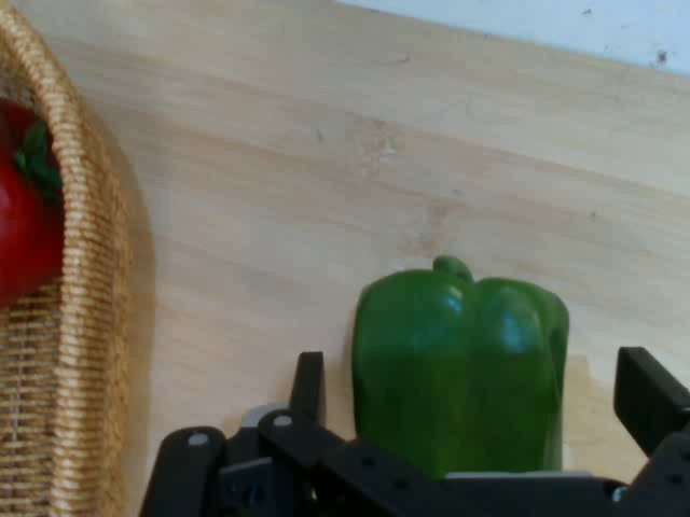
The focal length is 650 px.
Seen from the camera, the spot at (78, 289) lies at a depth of 18.9 cm.
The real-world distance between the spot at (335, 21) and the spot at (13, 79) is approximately 13.2 cm.
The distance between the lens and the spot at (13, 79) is 25.6 cm.
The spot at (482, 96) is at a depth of 25.9 cm.
